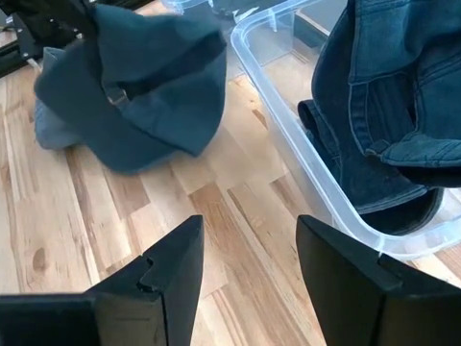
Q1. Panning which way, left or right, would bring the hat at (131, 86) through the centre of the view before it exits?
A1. Left

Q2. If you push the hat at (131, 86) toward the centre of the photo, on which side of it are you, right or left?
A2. Left

